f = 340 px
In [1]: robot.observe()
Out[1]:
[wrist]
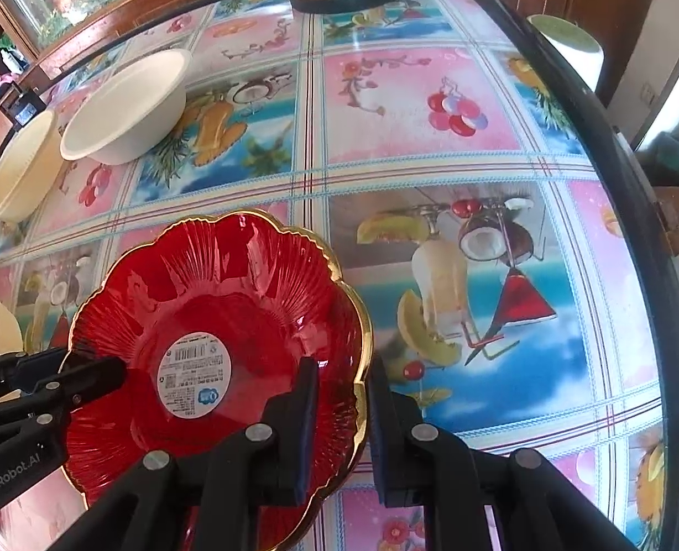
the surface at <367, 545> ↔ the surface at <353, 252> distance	141 mm
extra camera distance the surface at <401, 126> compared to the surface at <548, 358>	64 mm
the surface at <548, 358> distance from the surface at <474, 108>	164 mm
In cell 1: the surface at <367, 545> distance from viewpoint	115 mm
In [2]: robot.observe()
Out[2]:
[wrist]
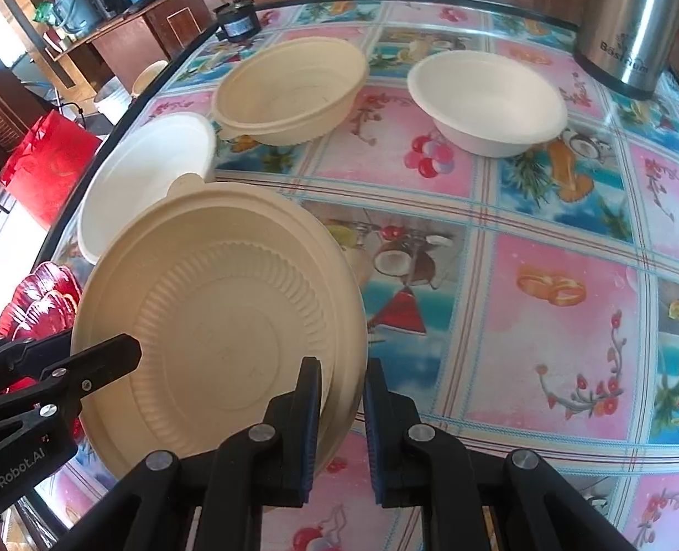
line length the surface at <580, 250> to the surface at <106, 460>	308 mm
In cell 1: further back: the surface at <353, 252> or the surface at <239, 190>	The surface at <239, 190>
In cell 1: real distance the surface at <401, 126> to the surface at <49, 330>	288 mm
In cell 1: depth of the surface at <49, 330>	183 mm
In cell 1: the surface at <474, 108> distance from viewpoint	197 mm
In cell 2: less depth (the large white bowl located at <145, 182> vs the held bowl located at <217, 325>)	The held bowl
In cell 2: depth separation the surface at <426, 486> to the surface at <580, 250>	136 mm
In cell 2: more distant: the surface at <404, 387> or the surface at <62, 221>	The surface at <62, 221>
